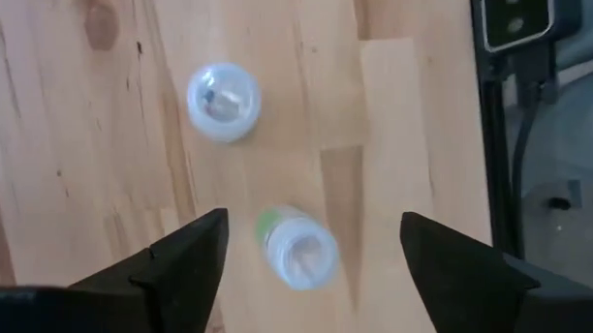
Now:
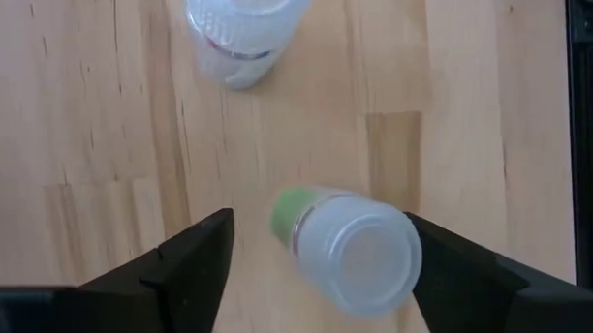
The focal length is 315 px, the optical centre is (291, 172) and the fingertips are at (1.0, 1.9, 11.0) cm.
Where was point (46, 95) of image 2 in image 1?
[99, 155]
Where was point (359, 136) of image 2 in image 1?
[316, 166]
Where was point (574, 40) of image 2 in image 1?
[482, 80]
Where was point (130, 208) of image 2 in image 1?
[159, 228]
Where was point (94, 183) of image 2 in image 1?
[134, 212]
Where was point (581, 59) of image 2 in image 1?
[490, 94]
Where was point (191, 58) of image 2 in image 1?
[194, 124]
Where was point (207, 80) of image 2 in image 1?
[206, 138]
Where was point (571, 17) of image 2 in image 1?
[479, 64]
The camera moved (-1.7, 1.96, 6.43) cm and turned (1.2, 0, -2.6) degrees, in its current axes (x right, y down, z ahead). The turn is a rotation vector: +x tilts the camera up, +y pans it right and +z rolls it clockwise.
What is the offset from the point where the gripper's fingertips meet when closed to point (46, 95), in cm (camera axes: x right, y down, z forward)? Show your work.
In image 1: (99, 155)
Lens distortion: small
With the camera's turn undone = (99, 155) rotated by (-1.2, 0, 2.6) degrees = (100, 153)
Shift in y = 153 - 95 = 58 px
Pixels from centre = 153 - 172 = -19 px
Depth = (focal length · move down - pixels from centre · move ahead) / shift = (315 · 1.96 - (-19) · 6.43) / 58 = (617.4 - (-122.17)) / 58 = 739.57 / 58 = 12.8 cm
Right of the camera ≈ -10.1 cm
Down from the camera ≈ -3.2 cm
From the fingertips = (right, down, depth) - fingertips = (-10.1, -3.2, 12.8) - (1.0, 1.9, 11.0) = (-11.1, -5.1, 1.8) cm
If I closed now, would that point be between the fingertips? no
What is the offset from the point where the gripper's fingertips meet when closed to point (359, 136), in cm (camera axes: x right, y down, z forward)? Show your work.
In image 1: (316, 166)
Lens distortion: small
With the camera's turn undone = (316, 166) rotated by (-1.2, 0, 2.6) degrees = (316, 174)
Shift in x = 316 - 359 = -43 px
Pixels from centre = 316 - 291 = 25 px
Depth = (focal length · move right - pixels from centre · move ahead) / shift = (315 · (-1.7) - 25 · 6.43) / (-43) = (-535.5 - 160.75) / (-43) = -696.25 / (-43) = 16.2 cm
Right of the camera = (x - centre x) · depth / focal length = (359 - 291) · 16.2 / 315 = 3.5 cm
Down from the camera = (y - centre y) · depth / focal length = (136 - 172) · 16.2 / 315 = -1.9 cm
From the fingertips = (right, down, depth) - fingertips = (3.5, -1.9, 16.2) - (1.0, 1.9, 11.0) = (2.5, -3.8, 5.2) cm
If I closed now, would that point be between the fingertips? no
